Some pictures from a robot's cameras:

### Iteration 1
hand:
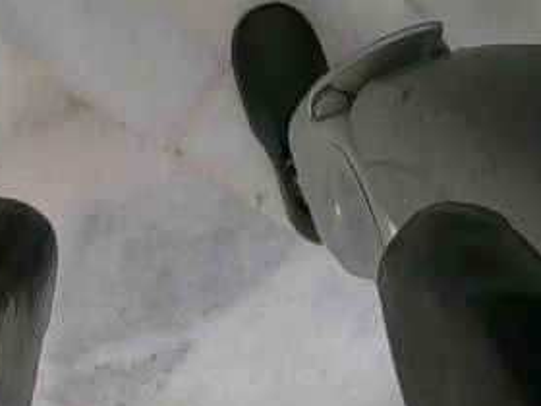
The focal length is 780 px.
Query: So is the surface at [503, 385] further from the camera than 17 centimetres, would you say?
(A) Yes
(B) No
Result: B

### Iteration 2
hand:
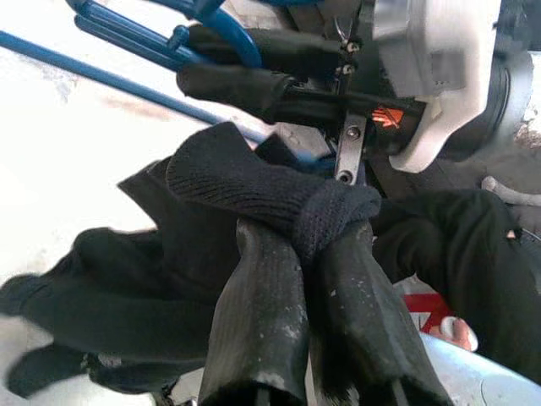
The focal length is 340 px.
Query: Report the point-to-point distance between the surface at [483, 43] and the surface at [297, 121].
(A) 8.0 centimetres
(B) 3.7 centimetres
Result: A
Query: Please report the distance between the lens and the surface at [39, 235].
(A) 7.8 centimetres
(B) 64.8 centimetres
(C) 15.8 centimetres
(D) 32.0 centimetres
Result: B
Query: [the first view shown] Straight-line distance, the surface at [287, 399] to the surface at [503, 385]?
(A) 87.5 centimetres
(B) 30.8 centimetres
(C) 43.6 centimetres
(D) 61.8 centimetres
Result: D
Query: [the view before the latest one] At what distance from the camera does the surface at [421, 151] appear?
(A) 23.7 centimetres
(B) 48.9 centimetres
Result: A
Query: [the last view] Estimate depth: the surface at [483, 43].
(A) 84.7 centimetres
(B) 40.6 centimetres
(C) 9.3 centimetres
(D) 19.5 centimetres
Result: C
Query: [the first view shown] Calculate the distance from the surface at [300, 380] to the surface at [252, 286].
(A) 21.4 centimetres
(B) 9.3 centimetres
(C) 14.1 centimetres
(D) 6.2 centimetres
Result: B
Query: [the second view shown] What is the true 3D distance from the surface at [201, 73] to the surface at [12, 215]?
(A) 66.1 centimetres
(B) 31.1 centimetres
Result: A
